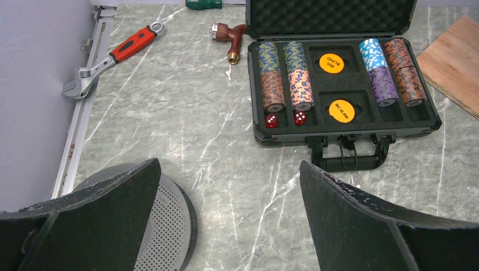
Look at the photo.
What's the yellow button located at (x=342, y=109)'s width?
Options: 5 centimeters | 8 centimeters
5 centimeters
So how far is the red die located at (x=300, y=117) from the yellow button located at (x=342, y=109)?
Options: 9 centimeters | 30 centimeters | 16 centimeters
9 centimeters
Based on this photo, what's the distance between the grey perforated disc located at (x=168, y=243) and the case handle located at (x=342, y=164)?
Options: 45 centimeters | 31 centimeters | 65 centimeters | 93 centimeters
31 centimeters
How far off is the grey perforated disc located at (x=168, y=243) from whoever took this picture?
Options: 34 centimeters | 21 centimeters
34 centimeters
